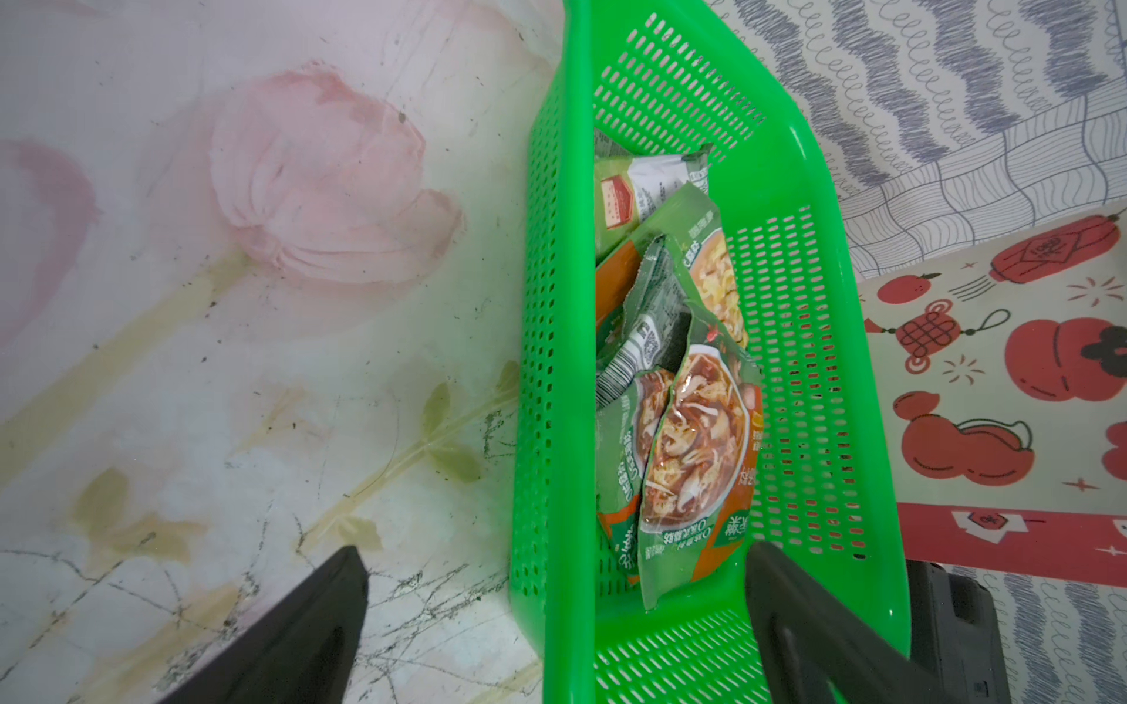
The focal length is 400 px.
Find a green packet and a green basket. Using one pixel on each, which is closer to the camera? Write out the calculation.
Green packet: pixel (698, 482), depth ≈ 22.5 cm
Green basket: pixel (659, 77), depth ≈ 26.5 cm
Compare the depths: 22.5 < 26.5
Closer: green packet
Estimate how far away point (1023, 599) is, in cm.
55.1
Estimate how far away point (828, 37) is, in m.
0.40
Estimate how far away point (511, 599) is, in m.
0.19
